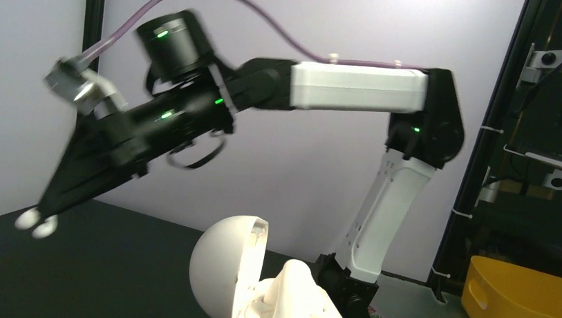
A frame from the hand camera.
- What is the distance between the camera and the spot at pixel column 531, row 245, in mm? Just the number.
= 712
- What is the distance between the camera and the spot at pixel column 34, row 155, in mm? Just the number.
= 743
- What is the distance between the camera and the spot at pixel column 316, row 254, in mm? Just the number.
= 783
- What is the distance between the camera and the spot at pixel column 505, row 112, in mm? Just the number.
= 649
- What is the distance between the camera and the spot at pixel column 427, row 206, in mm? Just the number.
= 728
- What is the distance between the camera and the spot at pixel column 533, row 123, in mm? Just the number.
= 645
